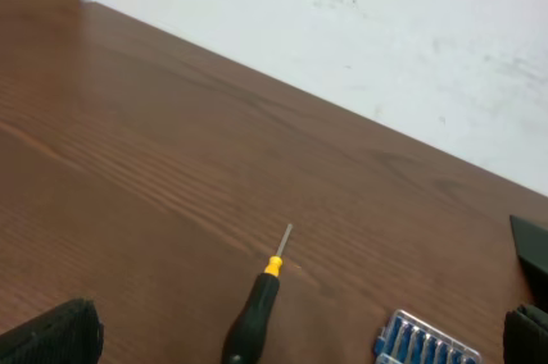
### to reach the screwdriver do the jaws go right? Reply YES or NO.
NO

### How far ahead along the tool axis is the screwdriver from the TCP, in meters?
Around 0.120 m

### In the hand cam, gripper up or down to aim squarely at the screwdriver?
Down

